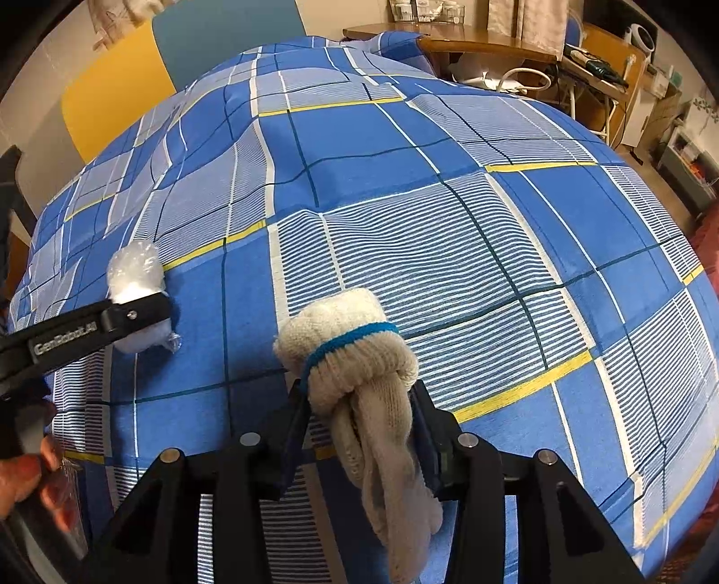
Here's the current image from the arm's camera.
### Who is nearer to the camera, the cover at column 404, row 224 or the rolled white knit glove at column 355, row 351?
The rolled white knit glove.

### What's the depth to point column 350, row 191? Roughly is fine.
188 mm.

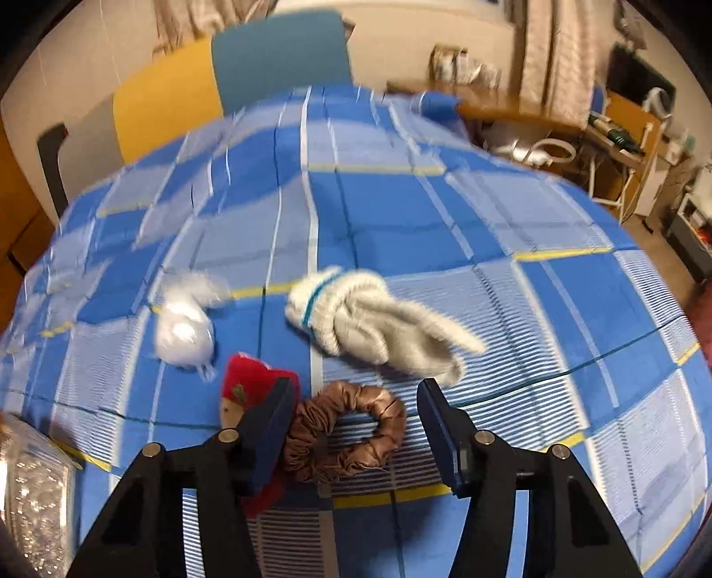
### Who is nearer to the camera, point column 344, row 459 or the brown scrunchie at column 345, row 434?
Point column 344, row 459.

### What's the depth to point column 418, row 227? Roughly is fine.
236 mm.

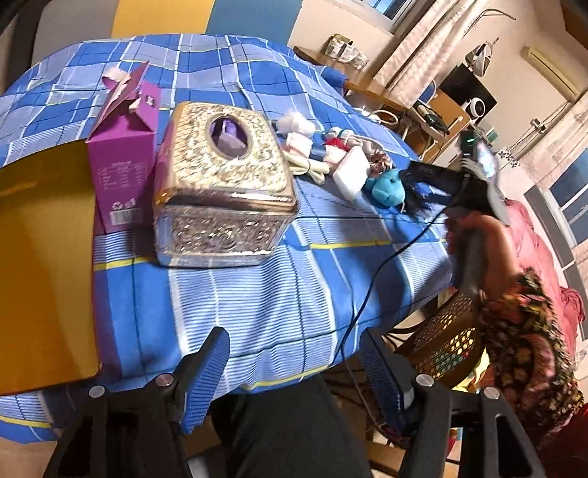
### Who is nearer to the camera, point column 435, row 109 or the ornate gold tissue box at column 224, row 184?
The ornate gold tissue box at column 224, row 184.

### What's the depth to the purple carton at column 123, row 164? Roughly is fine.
164 mm.

